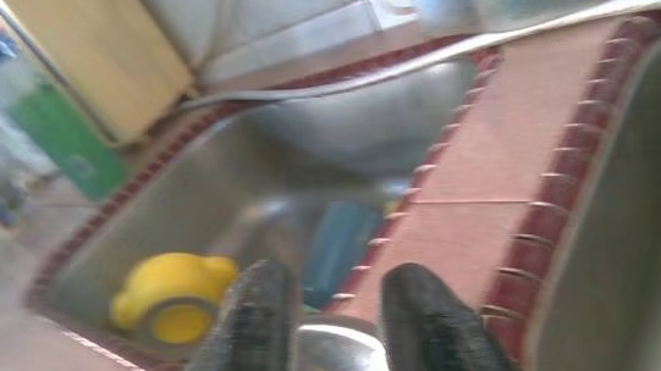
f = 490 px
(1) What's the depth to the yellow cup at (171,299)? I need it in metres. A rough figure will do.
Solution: 0.49
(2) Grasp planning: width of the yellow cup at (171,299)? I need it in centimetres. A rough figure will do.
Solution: 11
